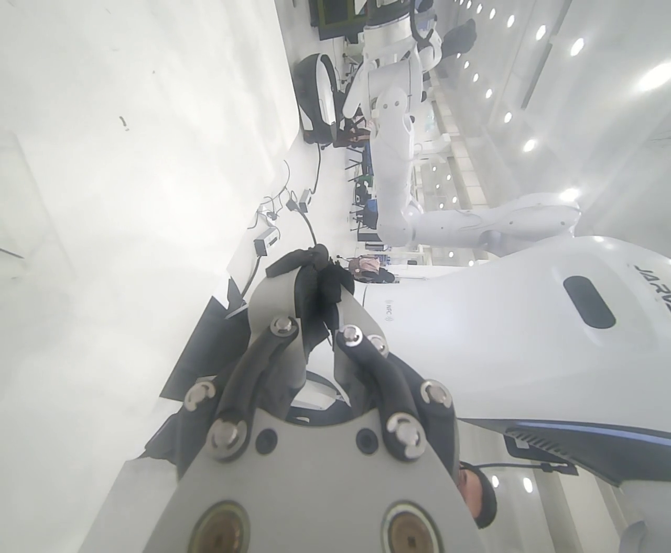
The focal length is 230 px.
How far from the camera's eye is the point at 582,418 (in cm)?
24.2

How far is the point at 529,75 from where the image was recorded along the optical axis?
4.236 meters

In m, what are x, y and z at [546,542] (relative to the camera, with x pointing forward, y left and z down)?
(2.940, -2.821, 3.375)

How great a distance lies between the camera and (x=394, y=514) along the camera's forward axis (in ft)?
0.153

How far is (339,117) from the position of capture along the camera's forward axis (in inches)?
105.32

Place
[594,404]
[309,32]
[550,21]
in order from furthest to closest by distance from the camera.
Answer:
[550,21] > [309,32] > [594,404]

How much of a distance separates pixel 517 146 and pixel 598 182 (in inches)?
68.20

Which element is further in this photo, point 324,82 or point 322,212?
point 322,212

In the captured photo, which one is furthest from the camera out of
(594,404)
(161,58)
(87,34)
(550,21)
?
(550,21)

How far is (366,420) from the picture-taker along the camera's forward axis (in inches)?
2.52

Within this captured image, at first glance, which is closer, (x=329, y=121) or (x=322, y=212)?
(x=329, y=121)

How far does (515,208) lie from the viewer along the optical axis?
45.8 centimetres

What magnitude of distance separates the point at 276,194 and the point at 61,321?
78.65 inches

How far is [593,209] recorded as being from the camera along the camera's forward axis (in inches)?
140.84

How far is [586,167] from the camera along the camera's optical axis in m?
3.600

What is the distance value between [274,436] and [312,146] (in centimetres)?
324.9

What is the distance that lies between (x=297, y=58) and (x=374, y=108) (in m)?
2.445

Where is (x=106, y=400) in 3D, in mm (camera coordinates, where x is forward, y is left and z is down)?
(221, 205, 119)

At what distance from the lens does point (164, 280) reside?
27.4cm

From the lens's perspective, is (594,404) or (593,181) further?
(593,181)

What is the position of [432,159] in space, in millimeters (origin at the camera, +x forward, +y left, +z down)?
(5678, -2674, -2789)

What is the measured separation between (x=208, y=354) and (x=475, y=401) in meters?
0.682

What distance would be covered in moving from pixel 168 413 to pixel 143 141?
709 millimetres
